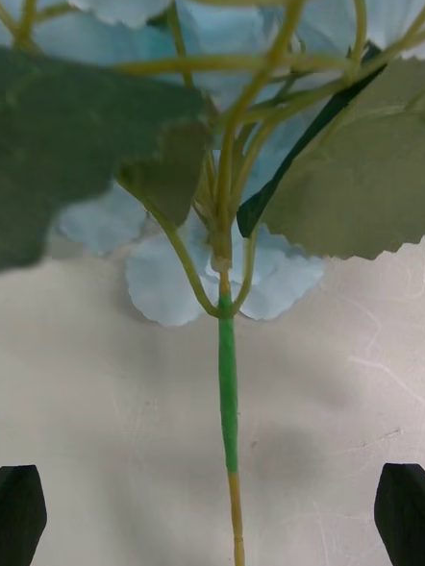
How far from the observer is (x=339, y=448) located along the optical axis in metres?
0.13

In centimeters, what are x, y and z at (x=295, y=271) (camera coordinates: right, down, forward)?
(2.8, -0.4, 12.9)

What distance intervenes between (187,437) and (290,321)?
0.184 feet

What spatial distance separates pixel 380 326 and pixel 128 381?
9.0 cm

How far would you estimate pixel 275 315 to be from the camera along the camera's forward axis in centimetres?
13.0

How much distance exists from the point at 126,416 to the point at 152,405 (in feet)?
0.04

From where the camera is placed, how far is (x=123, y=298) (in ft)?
0.45

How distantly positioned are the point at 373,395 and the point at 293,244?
57 millimetres

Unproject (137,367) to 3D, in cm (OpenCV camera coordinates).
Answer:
(-2.7, 3.1, 13.6)

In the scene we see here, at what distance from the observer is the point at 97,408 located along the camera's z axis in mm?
139

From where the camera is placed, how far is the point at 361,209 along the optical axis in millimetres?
123

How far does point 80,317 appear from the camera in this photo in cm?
13.8

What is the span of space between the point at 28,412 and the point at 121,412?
3.8cm

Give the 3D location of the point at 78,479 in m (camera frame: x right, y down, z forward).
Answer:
(-0.051, 0.076, 0.141)

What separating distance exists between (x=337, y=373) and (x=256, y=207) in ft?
0.20

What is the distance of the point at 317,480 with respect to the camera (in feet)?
0.43

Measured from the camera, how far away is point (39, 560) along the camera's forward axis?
0.472 feet

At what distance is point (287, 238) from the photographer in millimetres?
125
